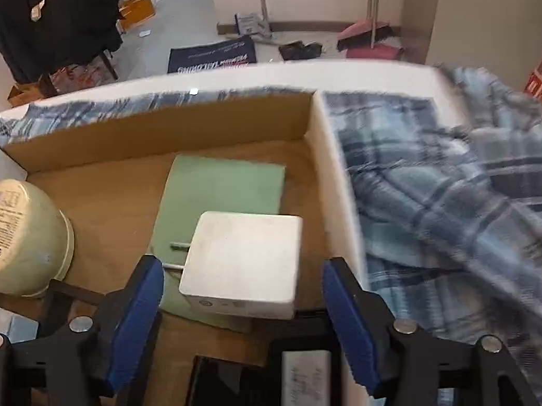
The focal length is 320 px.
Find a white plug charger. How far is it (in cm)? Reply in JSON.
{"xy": [244, 264], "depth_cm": 13.3}
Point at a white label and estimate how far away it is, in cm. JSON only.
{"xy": [304, 394], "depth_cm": 11.3}
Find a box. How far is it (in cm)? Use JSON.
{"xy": [158, 129], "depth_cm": 19.4}
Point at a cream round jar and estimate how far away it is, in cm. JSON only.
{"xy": [17, 238], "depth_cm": 14.3}
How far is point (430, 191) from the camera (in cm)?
15.1
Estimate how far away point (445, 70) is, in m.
0.23
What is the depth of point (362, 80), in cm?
23.9
